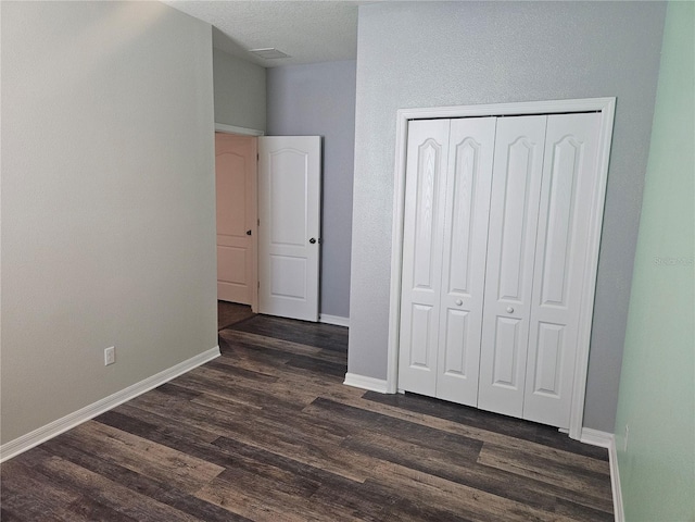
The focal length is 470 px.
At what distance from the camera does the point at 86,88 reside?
112 inches

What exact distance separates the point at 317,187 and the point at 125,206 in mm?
2239

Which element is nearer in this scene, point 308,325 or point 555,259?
point 555,259

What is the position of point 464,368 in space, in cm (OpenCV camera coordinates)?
(82, 75, 332)

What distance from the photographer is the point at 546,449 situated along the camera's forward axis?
2844mm

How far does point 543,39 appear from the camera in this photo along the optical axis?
2826 mm

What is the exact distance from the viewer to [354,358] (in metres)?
3.67

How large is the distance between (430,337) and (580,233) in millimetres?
1216

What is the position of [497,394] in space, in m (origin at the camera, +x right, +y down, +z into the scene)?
(1.03, 0.91, 3.23)

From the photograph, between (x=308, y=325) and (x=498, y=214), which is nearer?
(x=498, y=214)

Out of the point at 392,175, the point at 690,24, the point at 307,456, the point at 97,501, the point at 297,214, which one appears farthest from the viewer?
the point at 297,214

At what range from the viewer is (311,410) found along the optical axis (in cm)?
325

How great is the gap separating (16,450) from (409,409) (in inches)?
94.1

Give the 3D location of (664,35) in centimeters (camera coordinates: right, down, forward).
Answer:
(169, -120, 251)

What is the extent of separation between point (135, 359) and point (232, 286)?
2659 millimetres

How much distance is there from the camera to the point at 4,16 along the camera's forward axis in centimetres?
239

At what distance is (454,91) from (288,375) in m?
2.46

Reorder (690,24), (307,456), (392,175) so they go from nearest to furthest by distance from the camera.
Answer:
(690,24) → (307,456) → (392,175)

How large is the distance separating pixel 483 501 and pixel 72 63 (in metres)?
3.30

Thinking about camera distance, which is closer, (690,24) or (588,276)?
(690,24)

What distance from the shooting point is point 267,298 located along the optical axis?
5.53 metres

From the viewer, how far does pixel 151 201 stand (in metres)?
3.38

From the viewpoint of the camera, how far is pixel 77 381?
297 cm
